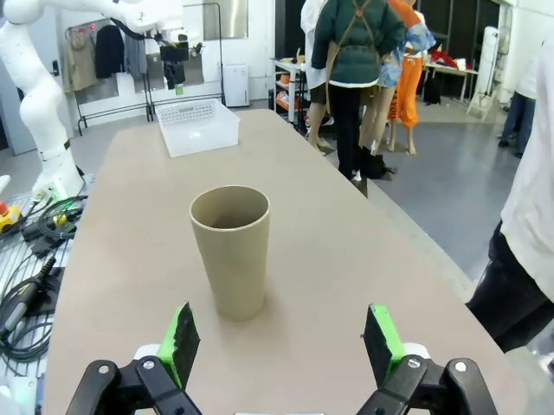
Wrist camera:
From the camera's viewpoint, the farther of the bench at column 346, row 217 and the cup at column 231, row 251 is the bench.
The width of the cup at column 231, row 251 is 7 cm.
